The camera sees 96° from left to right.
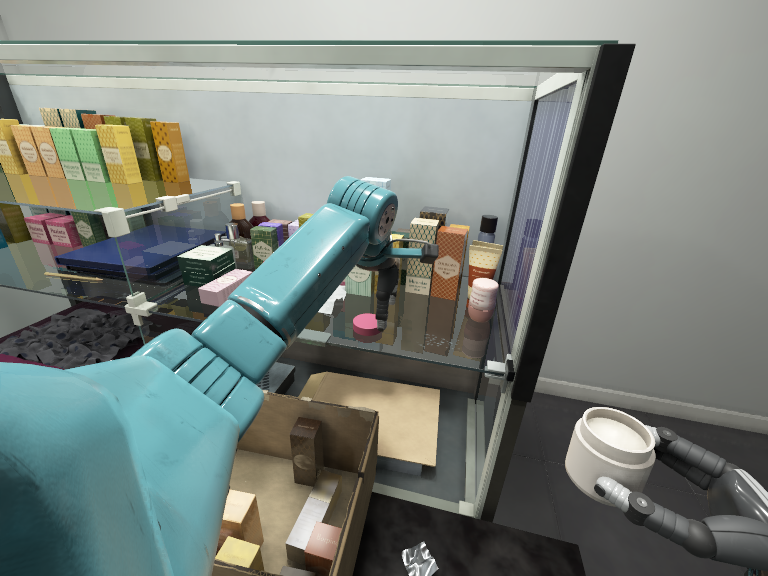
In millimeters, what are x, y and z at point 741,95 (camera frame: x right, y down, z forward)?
(1338, -720, 1297)

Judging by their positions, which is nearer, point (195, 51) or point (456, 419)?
point (195, 51)

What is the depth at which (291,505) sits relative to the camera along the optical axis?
2.193 feet

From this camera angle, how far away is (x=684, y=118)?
1363mm

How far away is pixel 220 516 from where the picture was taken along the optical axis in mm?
98

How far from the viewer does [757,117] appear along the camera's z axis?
4.305 ft

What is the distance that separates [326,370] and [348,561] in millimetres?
713

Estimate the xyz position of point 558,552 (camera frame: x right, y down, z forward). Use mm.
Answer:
(311, 472, 618)

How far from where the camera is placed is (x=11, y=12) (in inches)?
71.79

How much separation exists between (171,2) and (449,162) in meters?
1.732

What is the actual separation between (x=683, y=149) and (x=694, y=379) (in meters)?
1.161

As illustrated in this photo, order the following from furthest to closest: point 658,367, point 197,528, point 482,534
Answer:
point 658,367 > point 482,534 > point 197,528

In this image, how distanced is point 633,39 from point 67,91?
1.914m

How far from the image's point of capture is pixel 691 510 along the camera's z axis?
141.1cm

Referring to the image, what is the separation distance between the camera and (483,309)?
0.699 m

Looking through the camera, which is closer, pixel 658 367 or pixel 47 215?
pixel 47 215

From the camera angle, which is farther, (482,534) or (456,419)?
(456,419)

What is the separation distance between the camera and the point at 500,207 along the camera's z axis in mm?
861

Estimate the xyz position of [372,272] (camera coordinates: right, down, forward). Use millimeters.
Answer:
(-26, -36, 795)

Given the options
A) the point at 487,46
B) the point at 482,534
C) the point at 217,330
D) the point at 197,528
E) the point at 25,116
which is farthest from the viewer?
the point at 25,116

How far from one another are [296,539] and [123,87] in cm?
119.5

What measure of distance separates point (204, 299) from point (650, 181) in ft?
5.744

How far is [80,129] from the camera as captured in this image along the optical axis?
2.831 feet
